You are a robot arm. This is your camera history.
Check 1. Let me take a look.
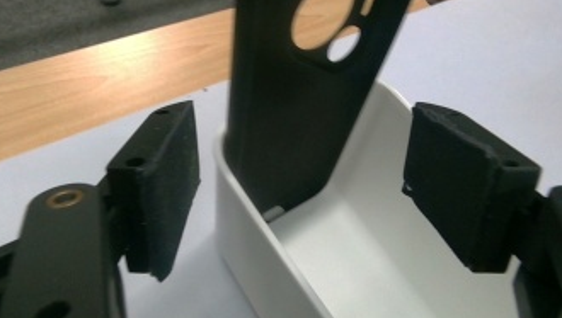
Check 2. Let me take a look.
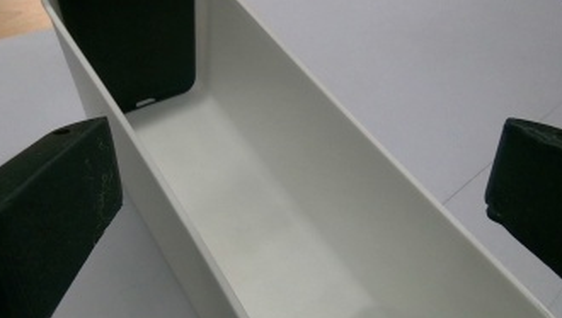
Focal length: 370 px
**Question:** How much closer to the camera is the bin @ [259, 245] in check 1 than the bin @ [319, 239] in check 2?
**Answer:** 9.3 centimeters

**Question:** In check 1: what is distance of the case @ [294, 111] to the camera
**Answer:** 15.0 centimeters

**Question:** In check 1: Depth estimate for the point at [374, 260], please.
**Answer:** 22.8 centimeters

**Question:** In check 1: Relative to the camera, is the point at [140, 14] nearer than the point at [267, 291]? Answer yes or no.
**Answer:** No

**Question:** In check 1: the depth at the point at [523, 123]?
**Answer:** 33.3 centimeters

